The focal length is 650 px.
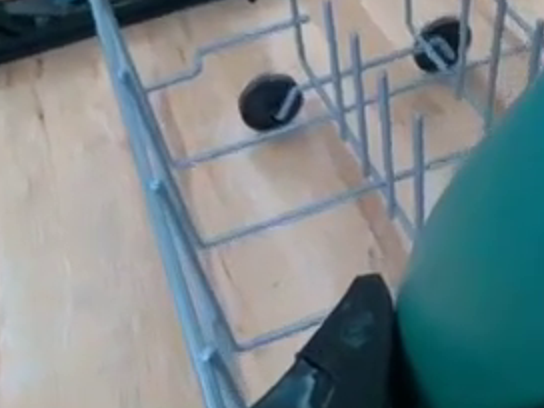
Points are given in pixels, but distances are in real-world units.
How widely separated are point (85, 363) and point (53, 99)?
0.241m

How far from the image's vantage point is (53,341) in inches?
14.55

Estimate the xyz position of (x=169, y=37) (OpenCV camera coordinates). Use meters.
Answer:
(-0.085, -0.140, 0.549)

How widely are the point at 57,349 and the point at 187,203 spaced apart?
0.116 meters

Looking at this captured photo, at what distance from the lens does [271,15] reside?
1.804ft

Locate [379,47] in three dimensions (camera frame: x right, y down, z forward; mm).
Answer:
(84, -122, 498)

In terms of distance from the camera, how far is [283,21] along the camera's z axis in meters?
0.540

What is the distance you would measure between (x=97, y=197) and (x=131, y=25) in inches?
7.82

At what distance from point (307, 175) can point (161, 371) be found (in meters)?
0.153

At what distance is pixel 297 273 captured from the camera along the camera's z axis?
0.372 meters

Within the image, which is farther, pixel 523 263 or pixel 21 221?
pixel 21 221

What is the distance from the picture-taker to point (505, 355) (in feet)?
0.213

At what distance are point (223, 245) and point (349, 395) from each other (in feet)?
1.082

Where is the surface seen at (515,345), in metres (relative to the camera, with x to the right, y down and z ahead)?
(0.025, 0.014, 0.064)

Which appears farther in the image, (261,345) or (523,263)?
(261,345)

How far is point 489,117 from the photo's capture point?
1.367 feet

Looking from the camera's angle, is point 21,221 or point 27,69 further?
point 27,69

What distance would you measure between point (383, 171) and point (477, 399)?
0.351 metres

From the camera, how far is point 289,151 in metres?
0.438

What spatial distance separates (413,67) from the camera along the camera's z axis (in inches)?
18.64

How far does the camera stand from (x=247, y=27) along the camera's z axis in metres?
0.544

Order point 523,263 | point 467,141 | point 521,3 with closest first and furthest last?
point 523,263, point 467,141, point 521,3

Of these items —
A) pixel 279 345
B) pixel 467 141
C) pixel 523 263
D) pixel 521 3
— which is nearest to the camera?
pixel 523 263
